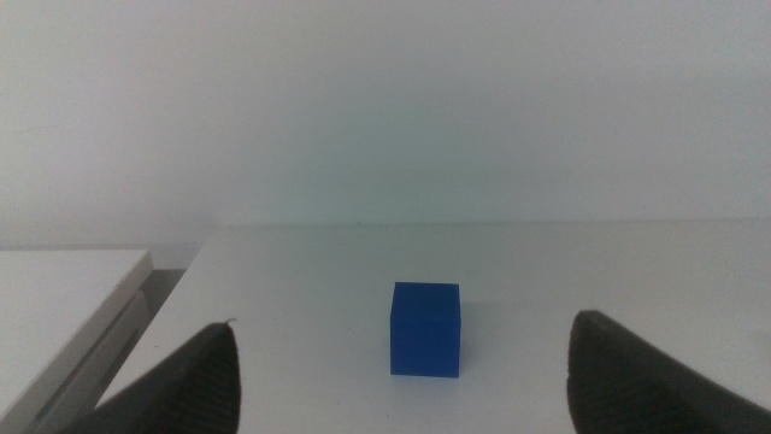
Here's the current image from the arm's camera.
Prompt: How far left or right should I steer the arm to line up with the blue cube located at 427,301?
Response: Roughly 0.027 m to the right for the blue cube located at 427,301.

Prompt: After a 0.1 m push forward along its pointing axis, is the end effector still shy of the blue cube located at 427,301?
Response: yes

